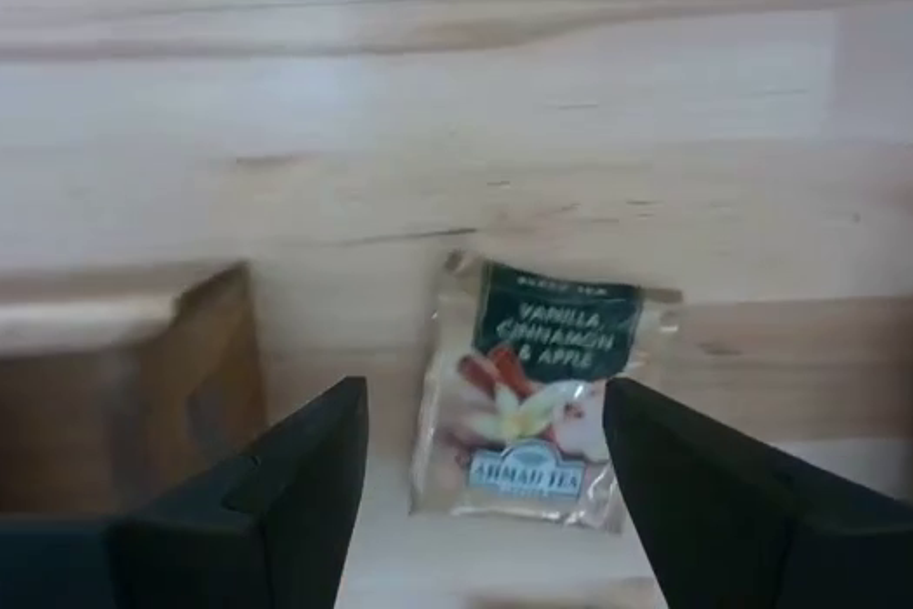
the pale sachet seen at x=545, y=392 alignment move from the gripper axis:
2.0 cm right, then 2.3 cm down.
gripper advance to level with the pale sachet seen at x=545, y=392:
4.2 cm.
